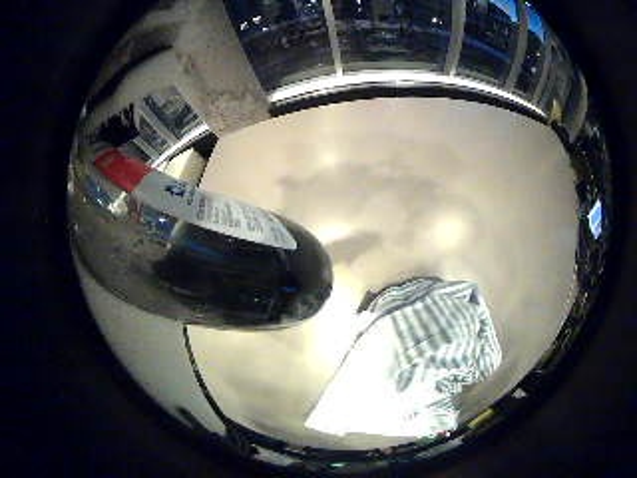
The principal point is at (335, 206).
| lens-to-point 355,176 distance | 0.263 m. |
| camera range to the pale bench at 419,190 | 0.237 m. |
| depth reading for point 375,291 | 0.185 m. |
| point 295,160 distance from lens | 0.297 m. |
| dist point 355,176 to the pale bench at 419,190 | 0.114 m. |
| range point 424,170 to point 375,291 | 0.222 m. |
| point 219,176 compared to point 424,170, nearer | Point 424,170. |
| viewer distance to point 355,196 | 0.248 m. |
